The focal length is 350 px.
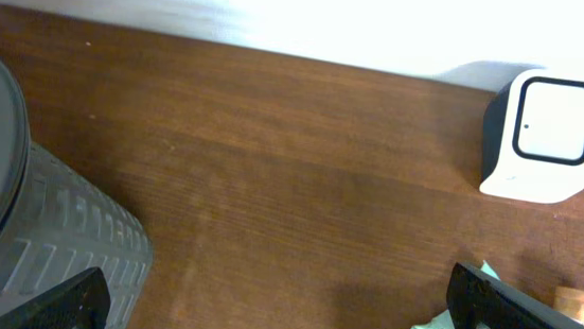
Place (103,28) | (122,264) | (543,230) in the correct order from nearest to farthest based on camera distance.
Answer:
(122,264)
(543,230)
(103,28)

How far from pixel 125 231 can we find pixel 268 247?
0.158 metres

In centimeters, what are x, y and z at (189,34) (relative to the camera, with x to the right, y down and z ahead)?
(-15.1, -19.1, 49.9)

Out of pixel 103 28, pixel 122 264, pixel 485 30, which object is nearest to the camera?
pixel 122 264

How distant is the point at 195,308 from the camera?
376mm

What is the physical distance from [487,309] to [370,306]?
31.9 centimetres

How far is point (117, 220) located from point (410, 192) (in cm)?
31.7

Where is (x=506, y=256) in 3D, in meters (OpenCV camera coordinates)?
(0.237, 0.102, 0.386)

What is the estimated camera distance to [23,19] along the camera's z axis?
20.64 inches

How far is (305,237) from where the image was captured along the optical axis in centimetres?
40.0

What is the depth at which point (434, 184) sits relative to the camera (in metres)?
0.417

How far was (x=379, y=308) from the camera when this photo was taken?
1.220 ft

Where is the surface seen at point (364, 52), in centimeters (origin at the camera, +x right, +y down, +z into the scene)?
(9.3, -14.5, 44.7)

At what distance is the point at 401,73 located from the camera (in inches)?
18.45

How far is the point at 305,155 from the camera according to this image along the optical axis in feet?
1.423

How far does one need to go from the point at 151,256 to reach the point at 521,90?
17.13 inches

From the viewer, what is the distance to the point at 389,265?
1.268 ft

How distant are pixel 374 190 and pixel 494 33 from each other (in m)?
0.212

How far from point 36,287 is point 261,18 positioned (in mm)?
367

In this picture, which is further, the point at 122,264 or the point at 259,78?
the point at 259,78

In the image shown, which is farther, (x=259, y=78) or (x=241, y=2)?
(x=259, y=78)

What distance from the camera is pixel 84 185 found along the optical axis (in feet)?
0.806

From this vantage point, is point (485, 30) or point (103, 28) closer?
point (485, 30)
